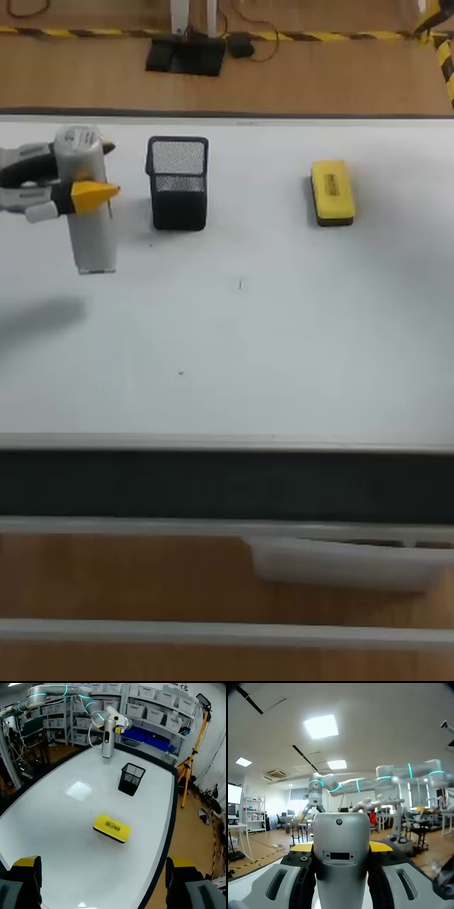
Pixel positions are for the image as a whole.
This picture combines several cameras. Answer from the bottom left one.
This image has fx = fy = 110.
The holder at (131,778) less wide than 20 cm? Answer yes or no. yes
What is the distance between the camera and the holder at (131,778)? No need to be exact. roughly 38 cm
